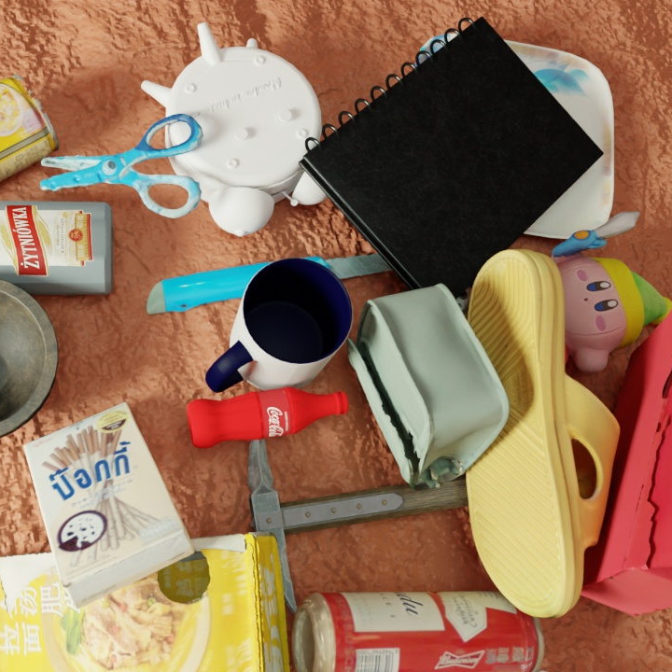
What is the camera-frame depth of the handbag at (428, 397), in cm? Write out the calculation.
Edge pixels: (381, 296), (464, 472)
Actual size parallel to the image plane ~ 14.2 cm
Size in pixels = sqrt((464 - 381)**2 + (472 - 296)**2) = 195 px
Focal length ~ 860 px
Depth = focal length * actual size / size in pixels = 860 * 14.2 / 195 = 62.6 cm
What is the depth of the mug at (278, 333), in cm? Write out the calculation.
Edge pixels: (210, 388), (340, 280)
Actual size parallel to the image plane ~ 12.6 cm
Size in pixels = sqrt((340 - 210)**2 + (388 - 280)**2) = 169 px
Depth = focal length * actual size / size in pixels = 860 * 12.6 / 169 = 64.1 cm
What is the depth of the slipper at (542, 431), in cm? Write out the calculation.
Edge pixels: (542, 253), (537, 617)
Actual size parallel to the image plane ~ 26.5 cm
Size in pixels = sqrt((542 - 537)**2 + (617 - 253)**2) = 364 px
Depth = focal length * actual size / size in pixels = 860 * 26.5 / 364 = 62.6 cm
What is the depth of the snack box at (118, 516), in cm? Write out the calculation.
Edge pixels: (64, 428), (135, 582)
Actual size parallel to the image plane ~ 11.5 cm
Size in pixels = sqrt((135 - 64)**2 + (582 - 428)**2) = 170 px
Depth = focal length * actual size / size in pixels = 860 * 11.5 / 170 = 58.2 cm
